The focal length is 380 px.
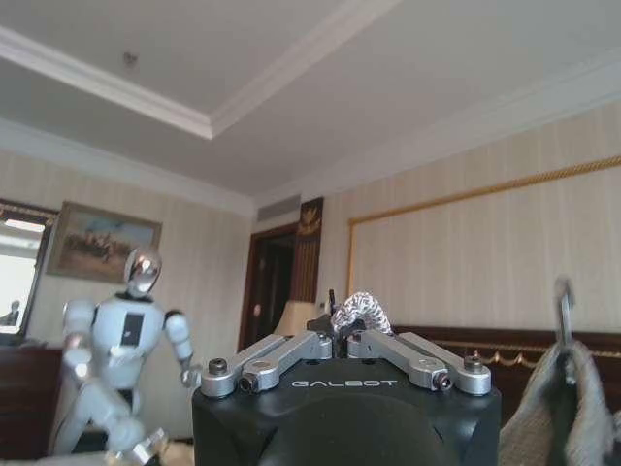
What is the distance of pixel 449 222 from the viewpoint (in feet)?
7.751

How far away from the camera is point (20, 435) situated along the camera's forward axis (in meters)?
2.392

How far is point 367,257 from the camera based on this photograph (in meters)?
2.821

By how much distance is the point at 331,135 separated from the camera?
2.812 meters

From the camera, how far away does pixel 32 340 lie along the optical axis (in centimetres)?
280.4

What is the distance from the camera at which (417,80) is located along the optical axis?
2143 mm

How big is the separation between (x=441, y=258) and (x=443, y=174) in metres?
0.556

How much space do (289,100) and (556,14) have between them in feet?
4.700

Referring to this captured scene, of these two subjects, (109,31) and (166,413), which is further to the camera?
(166,413)

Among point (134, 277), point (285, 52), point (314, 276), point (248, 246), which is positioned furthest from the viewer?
point (248, 246)

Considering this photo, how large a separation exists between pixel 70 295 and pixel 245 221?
1807 millimetres

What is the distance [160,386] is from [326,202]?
2220 millimetres

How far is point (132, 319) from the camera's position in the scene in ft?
5.393

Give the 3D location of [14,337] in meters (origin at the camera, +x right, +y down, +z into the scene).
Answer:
(-2.109, 0.701, 2.676)

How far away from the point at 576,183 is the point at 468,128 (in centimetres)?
75.0

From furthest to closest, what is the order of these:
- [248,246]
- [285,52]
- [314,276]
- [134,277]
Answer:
[248,246]
[314,276]
[285,52]
[134,277]

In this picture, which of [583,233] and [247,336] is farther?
[247,336]

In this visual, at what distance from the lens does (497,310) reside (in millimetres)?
2028

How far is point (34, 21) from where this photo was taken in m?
2.075

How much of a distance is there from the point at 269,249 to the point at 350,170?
1454 mm

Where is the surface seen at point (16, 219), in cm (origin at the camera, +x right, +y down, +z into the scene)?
(-223.3, -13.8, 285.1)

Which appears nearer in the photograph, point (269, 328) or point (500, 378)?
point (500, 378)

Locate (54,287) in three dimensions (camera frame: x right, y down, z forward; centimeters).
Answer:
(-203.7, 39.2, 299.5)
